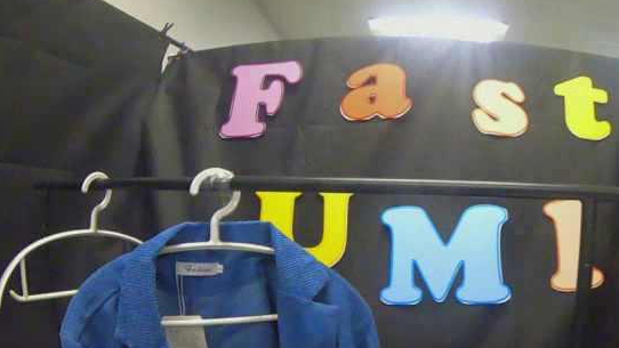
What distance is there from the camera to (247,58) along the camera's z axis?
1.269 meters

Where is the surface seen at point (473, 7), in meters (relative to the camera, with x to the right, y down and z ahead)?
(1.028, -1.422, 2.230)

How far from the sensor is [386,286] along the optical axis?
2.858ft

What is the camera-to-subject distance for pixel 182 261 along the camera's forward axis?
38.8 cm

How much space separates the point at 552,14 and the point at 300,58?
6.608 ft

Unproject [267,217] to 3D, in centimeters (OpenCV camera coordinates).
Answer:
(-12.7, 13.9, 108.2)

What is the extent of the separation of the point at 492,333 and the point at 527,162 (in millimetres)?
546

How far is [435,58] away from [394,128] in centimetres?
30.7

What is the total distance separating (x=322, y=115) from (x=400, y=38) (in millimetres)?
394

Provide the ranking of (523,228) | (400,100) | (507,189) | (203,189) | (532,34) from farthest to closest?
1. (532,34)
2. (400,100)
3. (523,228)
4. (203,189)
5. (507,189)

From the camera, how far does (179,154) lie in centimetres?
124.1

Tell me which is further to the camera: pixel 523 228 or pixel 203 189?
pixel 523 228

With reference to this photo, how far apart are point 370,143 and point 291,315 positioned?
0.747m

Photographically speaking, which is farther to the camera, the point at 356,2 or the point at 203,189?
the point at 356,2

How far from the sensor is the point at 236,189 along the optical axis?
15.73 inches

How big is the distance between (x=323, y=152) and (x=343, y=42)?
0.445 metres

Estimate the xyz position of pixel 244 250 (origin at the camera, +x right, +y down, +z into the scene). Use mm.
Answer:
(-79, 96, 419)

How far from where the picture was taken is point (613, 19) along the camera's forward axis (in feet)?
5.637

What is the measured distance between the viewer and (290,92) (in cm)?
118.2

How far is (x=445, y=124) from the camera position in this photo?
99.5 cm

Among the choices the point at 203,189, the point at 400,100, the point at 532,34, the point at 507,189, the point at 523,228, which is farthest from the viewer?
the point at 532,34

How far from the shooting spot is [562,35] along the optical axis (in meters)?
2.132

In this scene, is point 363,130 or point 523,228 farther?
point 363,130
